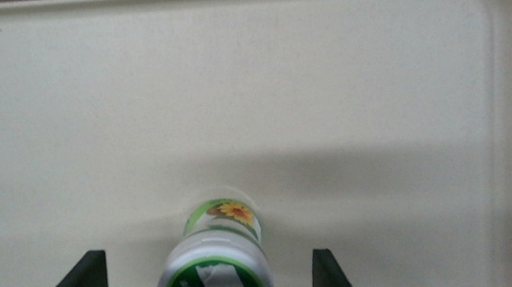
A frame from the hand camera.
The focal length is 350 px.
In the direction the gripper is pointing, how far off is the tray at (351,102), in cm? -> Approximately 8.3 centimeters.
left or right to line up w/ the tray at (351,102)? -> Right.
